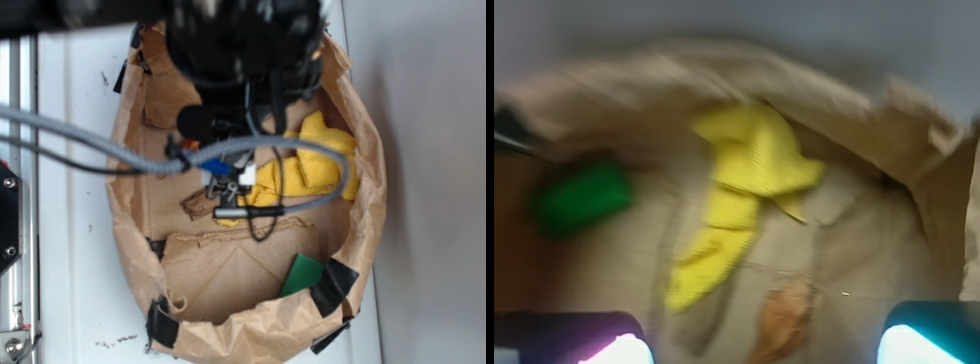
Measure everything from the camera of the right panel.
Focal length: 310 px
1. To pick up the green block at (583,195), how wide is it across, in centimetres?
About 3 centimetres.
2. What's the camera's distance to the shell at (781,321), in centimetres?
About 19 centimetres.
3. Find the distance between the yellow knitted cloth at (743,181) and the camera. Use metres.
Close to 0.18 metres.
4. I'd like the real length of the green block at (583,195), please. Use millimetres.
Roughly 67 millimetres at its longest.
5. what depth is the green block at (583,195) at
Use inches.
I'd estimate 8 inches.
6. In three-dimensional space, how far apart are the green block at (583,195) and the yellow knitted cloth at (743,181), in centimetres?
My estimate is 11 centimetres.
